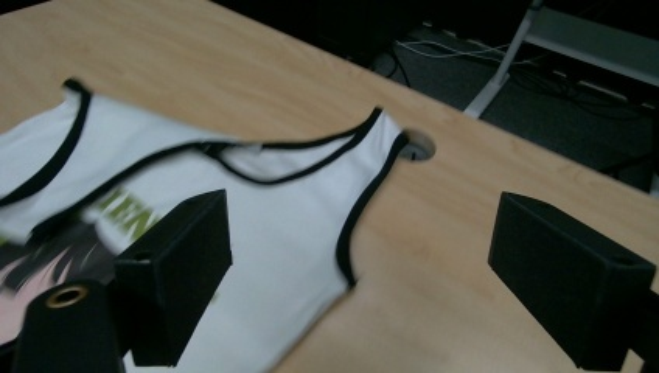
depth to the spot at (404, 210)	289 mm
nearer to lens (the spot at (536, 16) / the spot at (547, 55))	The spot at (536, 16)
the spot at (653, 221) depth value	297 mm
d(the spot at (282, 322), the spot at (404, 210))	136 mm
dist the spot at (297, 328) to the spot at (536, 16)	1686 mm
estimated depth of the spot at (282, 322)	219 mm
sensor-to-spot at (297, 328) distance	215 mm
